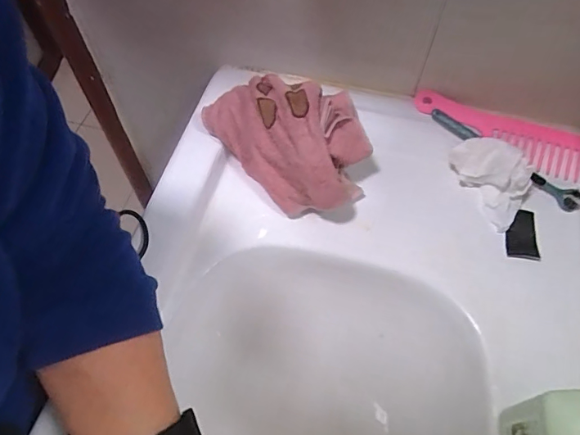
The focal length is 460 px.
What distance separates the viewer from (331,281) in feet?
1.698

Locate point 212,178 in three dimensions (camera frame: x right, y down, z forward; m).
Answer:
(-0.090, -0.046, 0.532)

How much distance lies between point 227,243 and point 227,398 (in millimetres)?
181

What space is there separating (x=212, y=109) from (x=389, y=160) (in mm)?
222

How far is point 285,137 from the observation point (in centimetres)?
48.1

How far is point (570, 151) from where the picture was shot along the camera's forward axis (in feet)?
1.761

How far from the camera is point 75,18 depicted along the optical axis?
61.5 cm

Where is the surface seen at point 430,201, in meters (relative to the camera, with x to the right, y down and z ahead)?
(0.163, -0.019, 0.542)

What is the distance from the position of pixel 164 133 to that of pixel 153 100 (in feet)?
0.189

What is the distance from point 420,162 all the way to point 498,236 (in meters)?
0.120

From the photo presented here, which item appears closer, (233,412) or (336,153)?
(336,153)

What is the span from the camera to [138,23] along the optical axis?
0.612 m

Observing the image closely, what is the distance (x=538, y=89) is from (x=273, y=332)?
419mm

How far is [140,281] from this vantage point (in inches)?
13.18

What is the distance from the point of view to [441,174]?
54.8 cm

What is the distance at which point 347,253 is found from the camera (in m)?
0.511

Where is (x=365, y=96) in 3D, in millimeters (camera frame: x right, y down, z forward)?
(95, -152, 578)

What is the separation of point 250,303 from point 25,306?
287 mm

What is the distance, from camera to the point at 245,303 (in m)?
0.535
